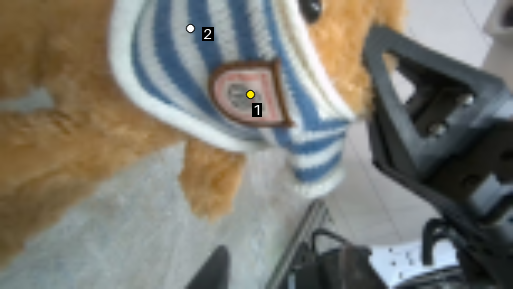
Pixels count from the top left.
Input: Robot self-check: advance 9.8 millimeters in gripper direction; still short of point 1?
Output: yes
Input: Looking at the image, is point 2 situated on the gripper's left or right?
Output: Going by the photo, left.
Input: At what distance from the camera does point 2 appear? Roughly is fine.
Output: 82 millimeters from the camera.
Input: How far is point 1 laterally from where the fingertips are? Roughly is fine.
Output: For point 1: 13 millimeters to the left.
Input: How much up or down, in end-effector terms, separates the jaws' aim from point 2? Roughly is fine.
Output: Go 81 millimeters up.
